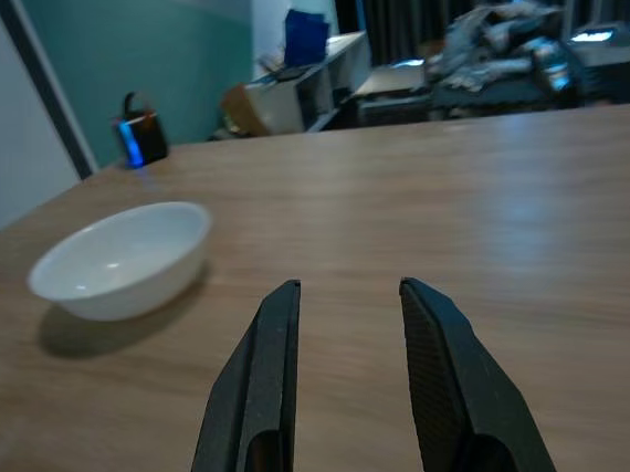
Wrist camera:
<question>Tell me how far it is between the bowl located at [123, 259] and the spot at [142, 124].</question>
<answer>approximately 15.2 inches</answer>
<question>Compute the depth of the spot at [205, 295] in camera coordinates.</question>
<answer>approximately 13.4 inches</answer>
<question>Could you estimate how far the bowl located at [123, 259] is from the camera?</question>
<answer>approximately 15.1 inches</answer>
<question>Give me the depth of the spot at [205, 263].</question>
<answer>approximately 15.1 inches</answer>
